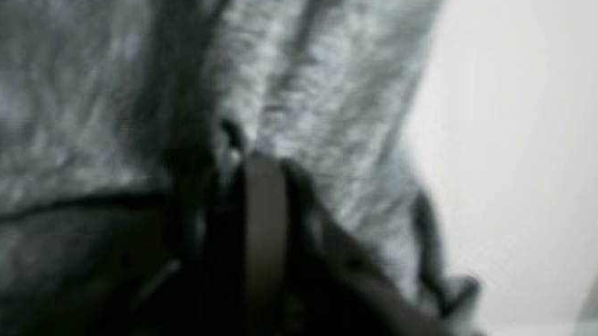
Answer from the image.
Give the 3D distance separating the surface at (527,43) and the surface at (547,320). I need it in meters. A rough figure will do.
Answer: 0.19 m.
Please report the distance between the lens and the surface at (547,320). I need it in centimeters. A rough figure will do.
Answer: 34 cm.
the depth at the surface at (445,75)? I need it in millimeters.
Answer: 211 mm.
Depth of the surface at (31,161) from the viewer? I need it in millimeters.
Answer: 102 mm.
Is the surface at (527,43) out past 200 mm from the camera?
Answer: Yes.
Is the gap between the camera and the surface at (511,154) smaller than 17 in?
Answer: Yes.
